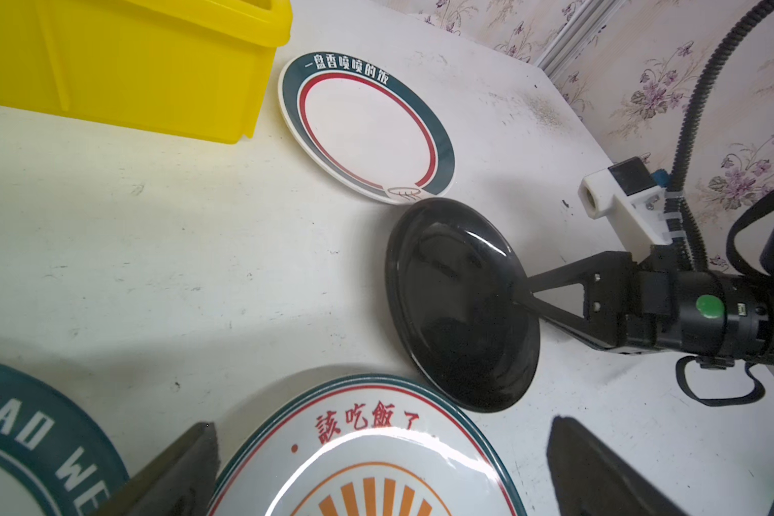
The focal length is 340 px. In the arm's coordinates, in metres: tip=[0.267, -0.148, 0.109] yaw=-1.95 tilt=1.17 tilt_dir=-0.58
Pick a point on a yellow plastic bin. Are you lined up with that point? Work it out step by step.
Yellow plastic bin: pixel (59, 29)
Going straight down, the gripper lands at: (295, 479)
Error right in the picture ≈ -0.152 m
Error up in the picture ≈ 0.158 m
Picture right, in the arm's axes = (cos(yaw), sin(yaw)) = (cos(-1.95), sin(-1.95)) = (-0.370, -0.929)
Picture up, in the arm's axes = (-sin(yaw), cos(yaw)) = (0.929, -0.370)
Move = error right · picture right + error up · picture up = -0.152 · (-0.370, -0.929) + 0.158 · (0.929, -0.370) = (0.203, 0.083) m
Goal = tip + move = (0.267, -0.148) + (0.203, 0.083) = (0.470, -0.065) m
Distance to move = √(0.203² + 0.083²) = 0.219 m
Lined up (within 0.02 m)? 0.219 ≥ 0.02, so no
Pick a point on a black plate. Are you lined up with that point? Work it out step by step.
Black plate: pixel (469, 335)
Going straight down, the gripper lands at: (295, 479)
Error right in the picture ≈ 0.119 m
Error up in the picture ≈ 0.090 m
Picture right, in the arm's axes = (cos(yaw), sin(yaw)) = (cos(-1.95), sin(-1.95)) = (-0.370, -0.929)
Picture up, in the arm's axes = (-sin(yaw), cos(yaw)) = (0.929, -0.370)
Move = error right · picture right + error up · picture up = 0.119 · (-0.370, -0.929) + 0.090 · (0.929, -0.370) = (0.040, -0.144) m
Goal = tip + move = (0.267, -0.148) + (0.040, -0.144) = (0.307, -0.292) m
Distance to move = √(0.040² + (-0.144)²) = 0.149 m
Lined up (within 0.02 m)? 0.149 ≥ 0.02, so no
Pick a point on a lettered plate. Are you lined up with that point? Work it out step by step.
Lettered plate: pixel (367, 469)
Going straight down, the gripper lands at: (295, 479)
Error right in the picture ≈ 0.038 m
Error up in the picture ≈ 0.005 m
Picture right, in the arm's axes = (cos(yaw), sin(yaw)) = (cos(-1.95), sin(-1.95)) = (-0.370, -0.929)
Picture up, in the arm's axes = (-sin(yaw), cos(yaw)) = (0.929, -0.370)
Move = error right · picture right + error up · picture up = 0.038 · (-0.370, -0.929) + 0.005 · (0.929, -0.370) = (-0.009, -0.037) m
Goal = tip + move = (0.267, -0.148) + (-0.009, -0.037) = (0.258, -0.185) m
Distance to move = √((-0.009)² + (-0.037)²) = 0.038 m
Lined up (within 0.02 m)? 0.038 ≥ 0.02, so no
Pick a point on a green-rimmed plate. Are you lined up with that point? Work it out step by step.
Green-rimmed plate: pixel (370, 132)
Going straight down, the gripper lands at: (295, 479)
Error right in the picture ≈ 0.033 m
Error up in the picture ≈ 0.271 m
Picture right, in the arm's axes = (cos(yaw), sin(yaw)) = (cos(-1.95), sin(-1.95)) = (-0.370, -0.929)
Picture up, in the arm's axes = (-sin(yaw), cos(yaw)) = (0.929, -0.370)
Move = error right · picture right + error up · picture up = 0.033 · (-0.370, -0.929) + 0.271 · (0.929, -0.370) = (0.240, -0.131) m
Goal = tip + move = (0.267, -0.148) + (0.240, -0.131) = (0.507, -0.279) m
Distance to move = √(0.240² + (-0.131)²) = 0.273 m
Lined up (within 0.02 m)? 0.273 ≥ 0.02, so no
